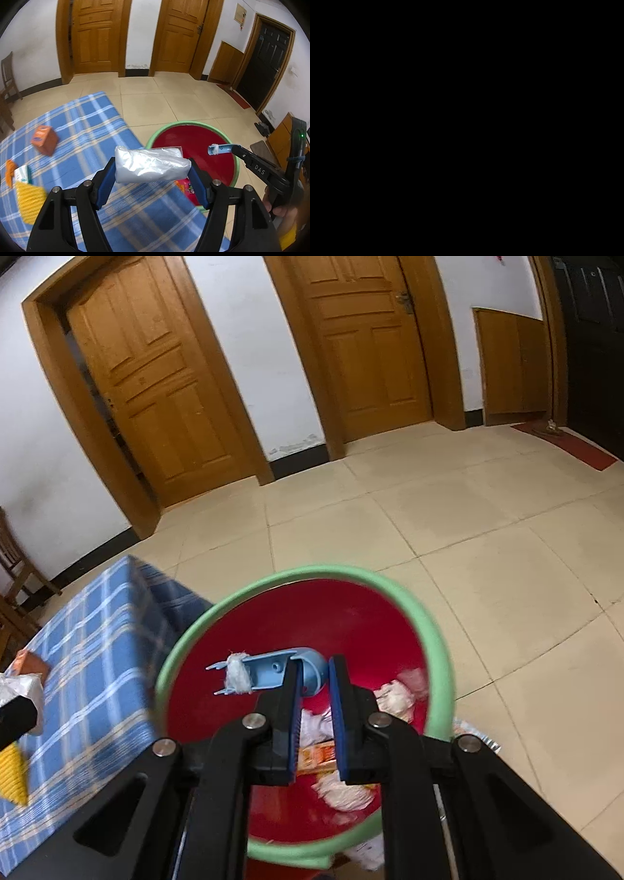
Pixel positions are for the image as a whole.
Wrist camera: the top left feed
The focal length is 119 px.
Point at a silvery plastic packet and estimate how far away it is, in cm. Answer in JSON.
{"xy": [149, 164], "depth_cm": 10.5}
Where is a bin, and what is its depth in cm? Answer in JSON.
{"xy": [235, 161], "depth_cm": 24.8}
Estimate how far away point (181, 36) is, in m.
1.486
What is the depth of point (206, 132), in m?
0.334
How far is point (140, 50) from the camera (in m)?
1.343
